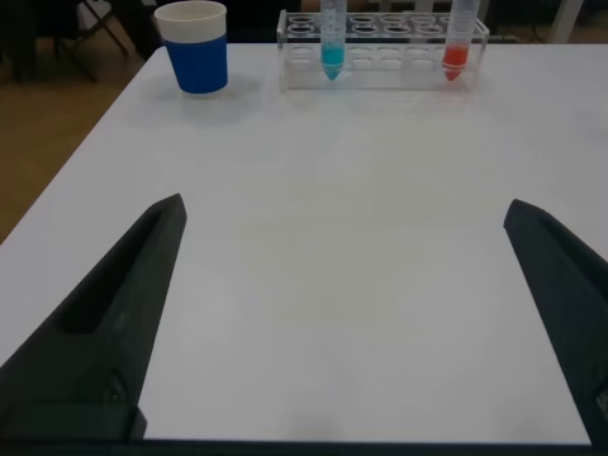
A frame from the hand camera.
Q1. Camera distance of point 175,378 in cm?
A1. It's roughly 23.7 cm from the lens.

Q2. Which sits closer to the camera, point 51,189 or point 323,370, in this frame?
A2. Point 323,370 is closest.

Q3. Which sits closer to the camera, point 566,390 or point 435,57, in this frame?
A3. Point 566,390 is closer.

Q4. whether point 378,329 is farther from the viewer than point 33,174
Return a boolean.
A4. false

